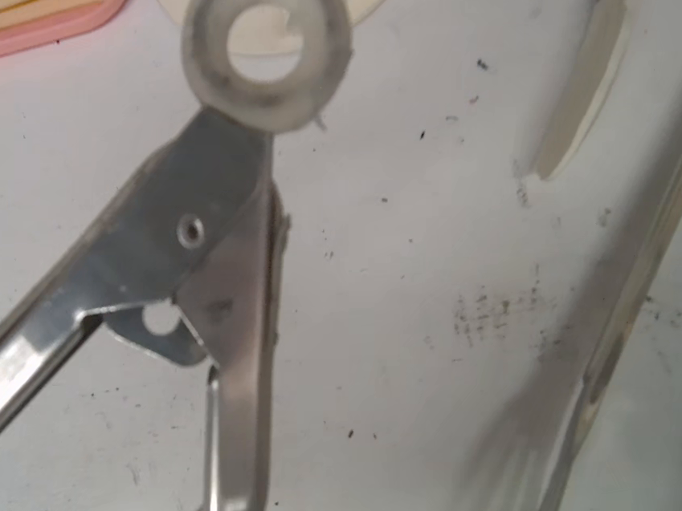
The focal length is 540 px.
**From the camera's point of view, which is nearer: pixel (442, 84) or pixel (446, 418)? Answer in JSON.**
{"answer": "pixel (446, 418)"}

**distance pixel (442, 84) and pixel (446, 418)
Measure in inches. Round it. Answer in JSON.**
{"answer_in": 6}

**Along the viewing direction, how far away is pixel (524, 282) in inches? Round it. Answer in JSON.**
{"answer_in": 9}

